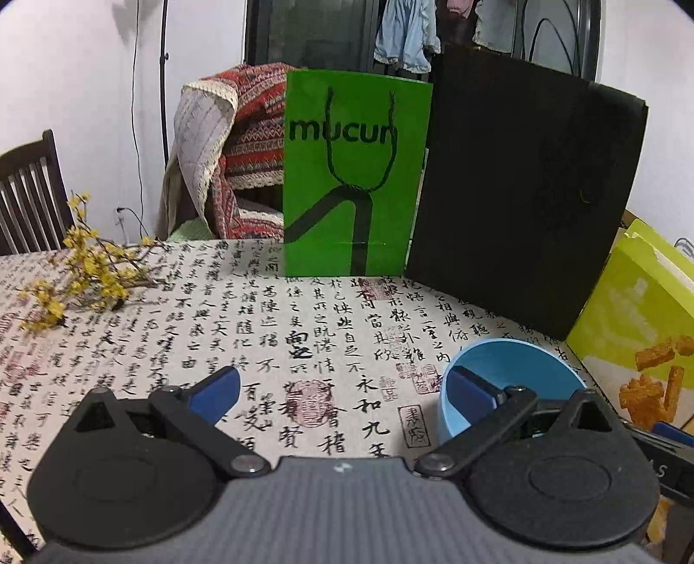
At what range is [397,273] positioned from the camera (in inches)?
18.60

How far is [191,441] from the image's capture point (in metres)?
0.07

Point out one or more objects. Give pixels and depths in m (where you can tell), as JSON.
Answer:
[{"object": "light blue round plastic bowl", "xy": [512, 382]}, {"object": "calligraphy-printed tablecloth", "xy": [281, 330], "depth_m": 0.365}]

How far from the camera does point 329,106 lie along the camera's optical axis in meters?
0.33

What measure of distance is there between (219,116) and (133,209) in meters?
1.07

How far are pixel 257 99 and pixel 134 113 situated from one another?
3.565ft

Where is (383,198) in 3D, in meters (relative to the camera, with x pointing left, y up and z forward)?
(-0.049, 0.115, 0.400)

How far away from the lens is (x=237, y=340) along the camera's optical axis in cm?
34.4

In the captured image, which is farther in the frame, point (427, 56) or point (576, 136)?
point (427, 56)

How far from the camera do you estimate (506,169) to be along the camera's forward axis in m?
0.33

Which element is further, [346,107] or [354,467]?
[346,107]

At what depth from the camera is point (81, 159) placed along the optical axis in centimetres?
94.0

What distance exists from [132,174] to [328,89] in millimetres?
1600

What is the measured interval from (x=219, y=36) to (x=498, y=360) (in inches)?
71.05

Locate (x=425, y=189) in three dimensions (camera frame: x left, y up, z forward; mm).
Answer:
(-103, 126, 393)

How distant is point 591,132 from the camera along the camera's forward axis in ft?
0.81

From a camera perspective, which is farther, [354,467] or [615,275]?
[615,275]

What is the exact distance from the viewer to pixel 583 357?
1.111 feet
